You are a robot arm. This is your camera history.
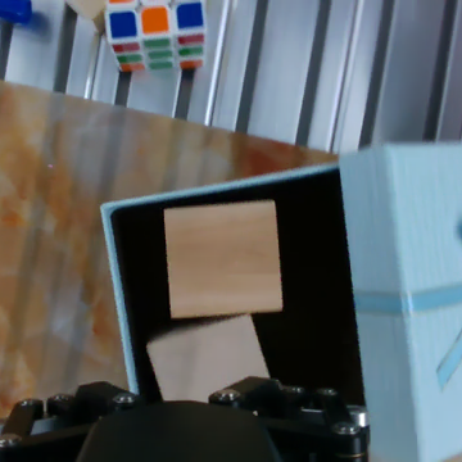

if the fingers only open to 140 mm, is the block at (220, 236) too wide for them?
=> nope
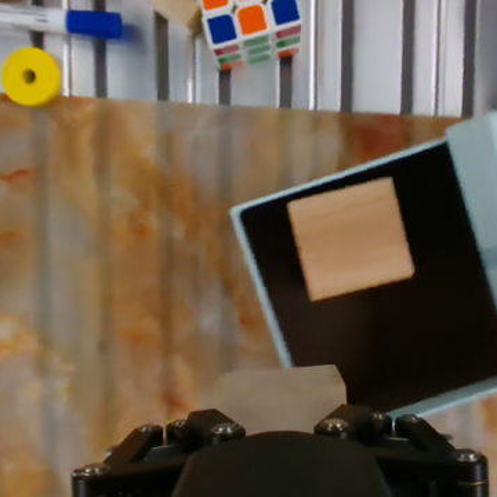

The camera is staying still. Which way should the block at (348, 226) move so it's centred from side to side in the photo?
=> left
